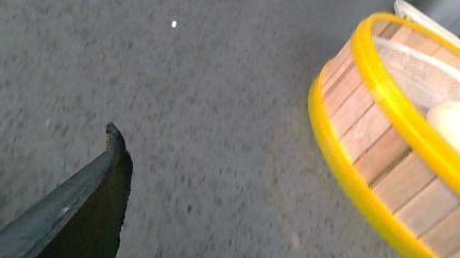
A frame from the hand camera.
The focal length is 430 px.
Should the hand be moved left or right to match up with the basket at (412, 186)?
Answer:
right
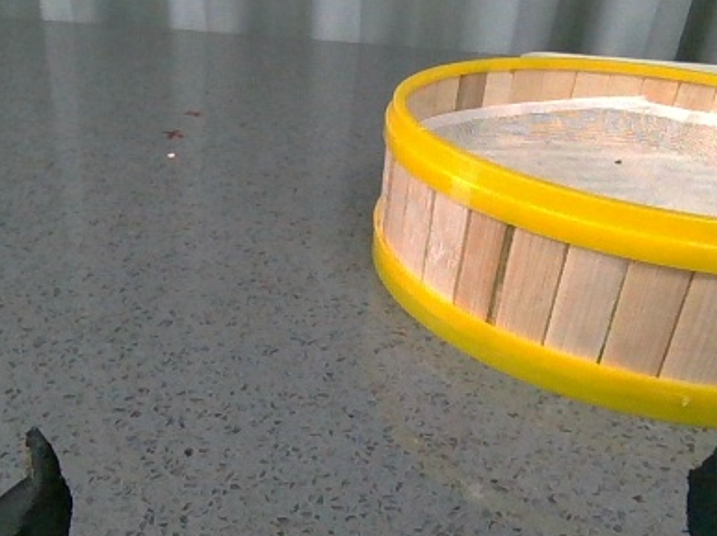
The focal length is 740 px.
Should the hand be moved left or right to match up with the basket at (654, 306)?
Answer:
right
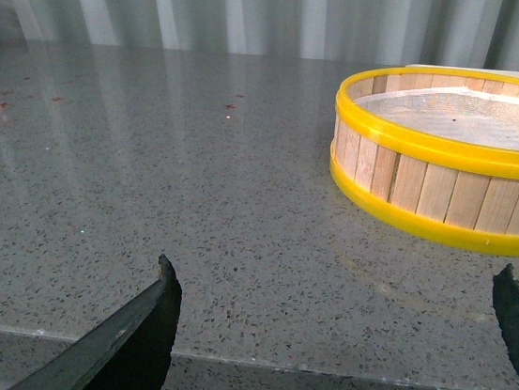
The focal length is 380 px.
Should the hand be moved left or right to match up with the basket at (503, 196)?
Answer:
right
